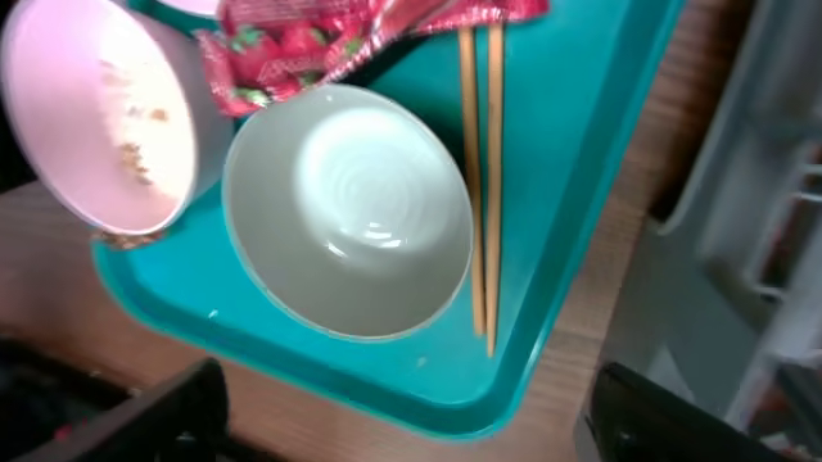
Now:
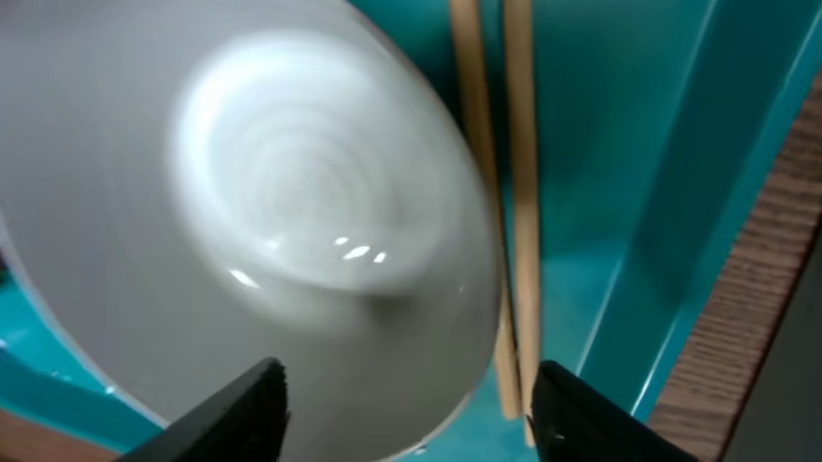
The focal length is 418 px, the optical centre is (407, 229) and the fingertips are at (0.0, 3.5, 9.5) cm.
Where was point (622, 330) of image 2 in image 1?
[540, 283]
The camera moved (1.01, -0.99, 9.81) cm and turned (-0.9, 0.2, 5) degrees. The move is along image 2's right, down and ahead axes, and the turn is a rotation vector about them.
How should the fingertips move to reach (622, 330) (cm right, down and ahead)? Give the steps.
Same point in image 1: (540, 283)
Lens distortion: small
Corrected for the turn = (540, 283) rotated by (0.9, -0.2, -5) degrees = (542, 265)
Shift in x = 542 - 622 = -80 px
Pixels from centre = 542 - 407 = 135 px
Depth = (focal length × move right - pixels from centre × move ahead) / shift = (418 × 1.01 - 135 × 9.81) / (-80) = (422.18 - 1324.35) / (-80) = -902.17 / (-80) = 11.3 cm
Right of the camera = (x - centre x) × depth / focal length = (622 - 407) × 11.3 / 418 = 5.8 cm
Down from the camera = (y - centre y) × depth / focal length = (330 - 229) × 11.3 / 418 = 2.7 cm
Offset = (right, down, depth) - fingertips = (5.8, 2.7, 11.3) - (0.0, 3.5, 9.5) = (5.8, -0.8, 1.8) cm
Would closing now pinch that exact spot? no
